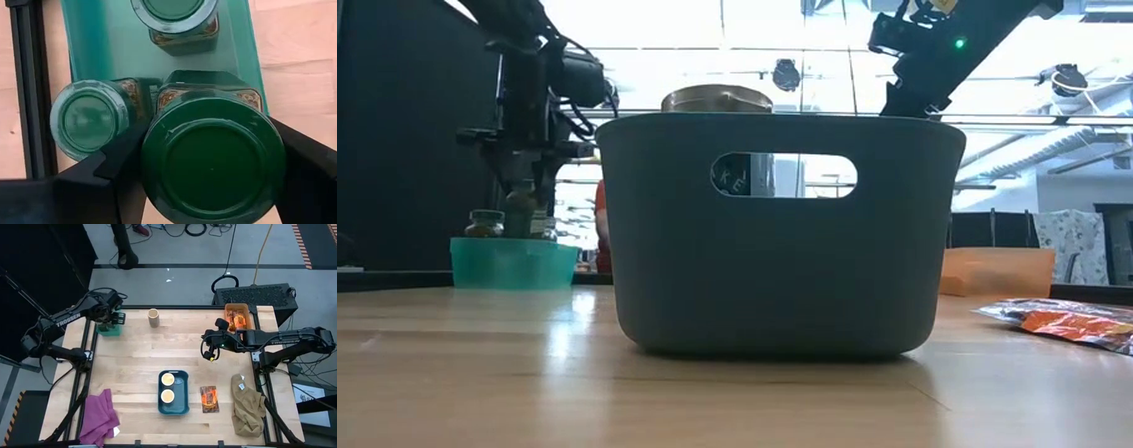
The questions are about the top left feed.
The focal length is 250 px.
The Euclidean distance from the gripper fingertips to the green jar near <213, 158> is 3.4 centimetres.
